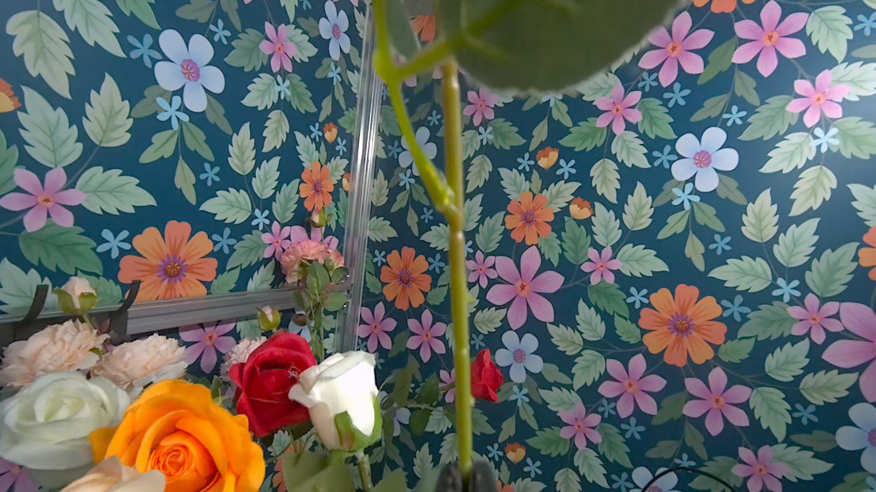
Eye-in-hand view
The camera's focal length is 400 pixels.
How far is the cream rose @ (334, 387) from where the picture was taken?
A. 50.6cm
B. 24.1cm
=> B
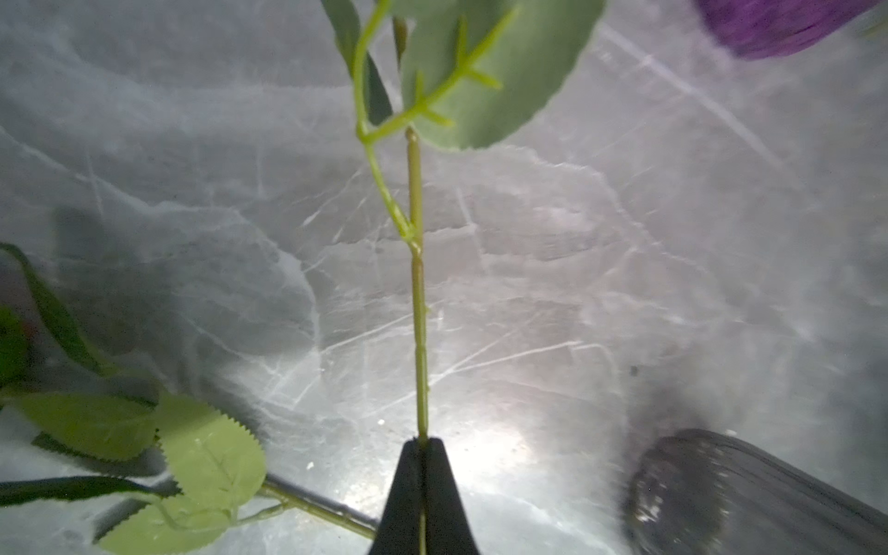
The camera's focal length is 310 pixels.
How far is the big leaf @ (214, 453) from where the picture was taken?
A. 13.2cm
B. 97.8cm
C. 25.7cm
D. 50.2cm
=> A
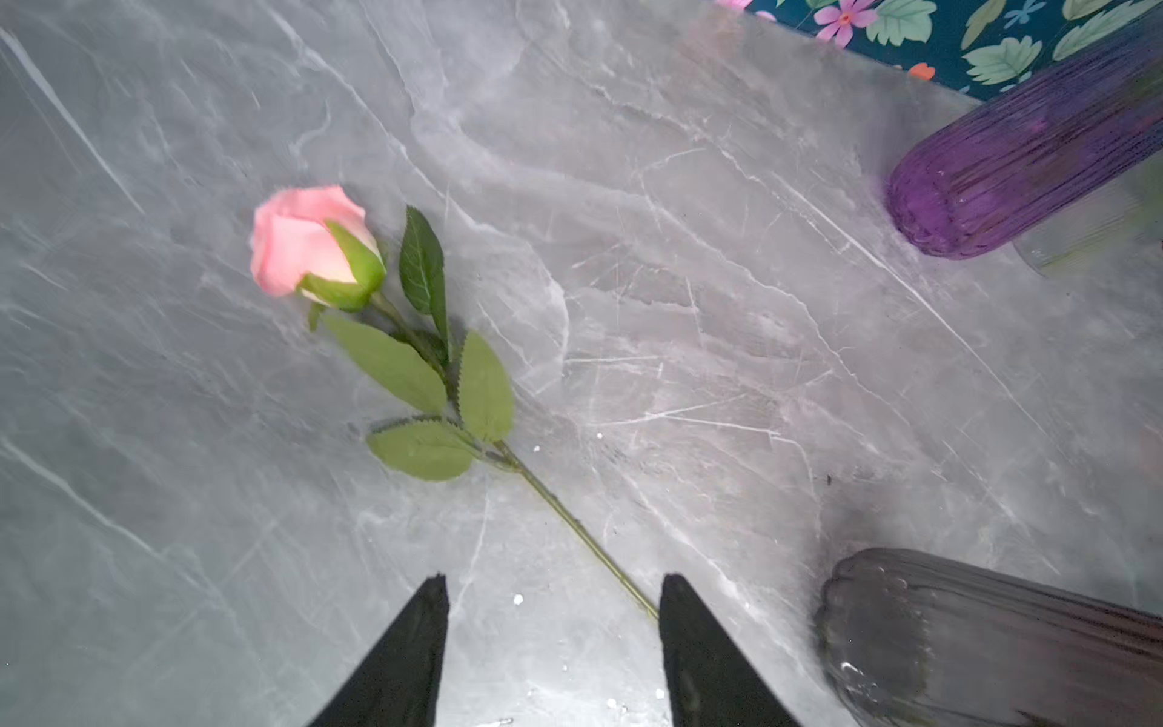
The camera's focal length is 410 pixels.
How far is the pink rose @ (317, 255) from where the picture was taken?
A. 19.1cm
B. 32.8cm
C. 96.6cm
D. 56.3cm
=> A
